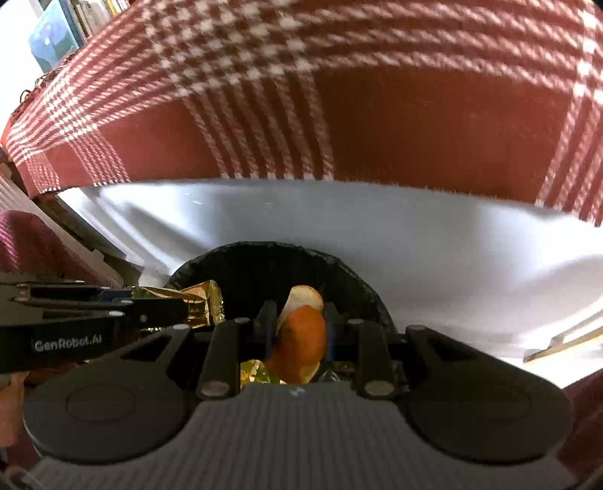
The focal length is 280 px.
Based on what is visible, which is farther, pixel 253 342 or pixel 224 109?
pixel 224 109

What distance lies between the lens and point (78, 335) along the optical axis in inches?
3.44

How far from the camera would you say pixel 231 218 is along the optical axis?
36.5 cm

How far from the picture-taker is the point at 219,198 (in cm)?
33.4

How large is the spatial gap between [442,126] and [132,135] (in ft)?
0.720

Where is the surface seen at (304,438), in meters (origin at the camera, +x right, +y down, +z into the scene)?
(0.001, 0.035, 0.041)

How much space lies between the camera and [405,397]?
0.169 ft

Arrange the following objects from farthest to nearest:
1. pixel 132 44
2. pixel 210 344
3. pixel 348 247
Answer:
pixel 348 247 → pixel 132 44 → pixel 210 344

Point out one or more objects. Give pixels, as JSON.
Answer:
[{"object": "wooden slat", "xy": [565, 341]}]

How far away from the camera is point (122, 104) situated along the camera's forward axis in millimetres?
162

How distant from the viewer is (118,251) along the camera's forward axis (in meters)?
0.823

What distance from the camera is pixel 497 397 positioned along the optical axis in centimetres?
4.3

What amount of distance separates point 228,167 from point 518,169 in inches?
7.03

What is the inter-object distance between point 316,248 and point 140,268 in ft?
2.701

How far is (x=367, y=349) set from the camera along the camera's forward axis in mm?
77

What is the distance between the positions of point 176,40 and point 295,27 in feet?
0.222

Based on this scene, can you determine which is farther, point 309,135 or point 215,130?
point 215,130

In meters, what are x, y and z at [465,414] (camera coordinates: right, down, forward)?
(0.034, 0.035, 0.041)
